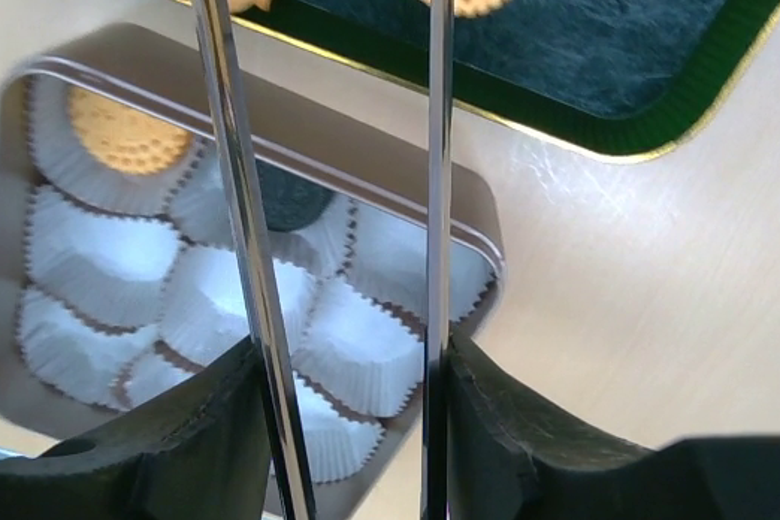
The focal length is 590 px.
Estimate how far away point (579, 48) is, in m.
0.21
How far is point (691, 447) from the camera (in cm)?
3.3
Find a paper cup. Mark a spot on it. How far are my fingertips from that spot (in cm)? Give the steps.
Where the fingertips would meet: pixel (356, 335), depth ~ 14.9 cm
Paper cup: pixel (81, 359), depth ~ 30.2 cm
Forward = object depth - fingertip depth = 30.2 - 14.9 = 15.3 cm
Right of the fingertips ~ -14.7 cm
Down from the fingertips ~ 3.3 cm
Total distance = sqrt(forward**2 + right**2 + down**2) = sqrt(15.3**2 + (-14.7)**2 + 3.3**2) = 21.5 cm
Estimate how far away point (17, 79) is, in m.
0.19
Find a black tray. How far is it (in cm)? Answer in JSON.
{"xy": [619, 70], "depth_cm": 21.6}
